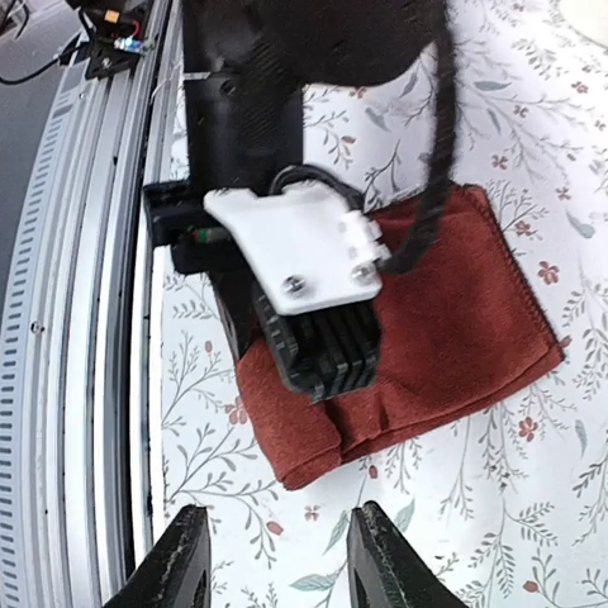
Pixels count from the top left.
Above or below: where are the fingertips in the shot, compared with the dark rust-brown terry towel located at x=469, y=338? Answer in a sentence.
In the shot, the fingertips are below the dark rust-brown terry towel located at x=469, y=338.
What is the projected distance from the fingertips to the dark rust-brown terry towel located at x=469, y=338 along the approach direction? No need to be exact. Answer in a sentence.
Only counting the approach direction, the dark rust-brown terry towel located at x=469, y=338 is forward of the fingertip plane by 6 in.
